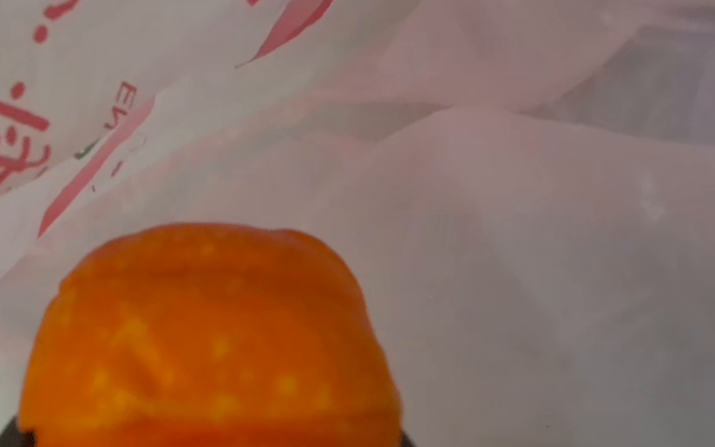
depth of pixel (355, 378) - 8.3 cm
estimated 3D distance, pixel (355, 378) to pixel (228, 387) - 1.7 cm
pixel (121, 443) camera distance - 7.2 cm
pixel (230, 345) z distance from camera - 7.7 cm
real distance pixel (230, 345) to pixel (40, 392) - 2.6 cm
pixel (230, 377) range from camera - 7.6 cm
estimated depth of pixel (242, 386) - 7.6 cm
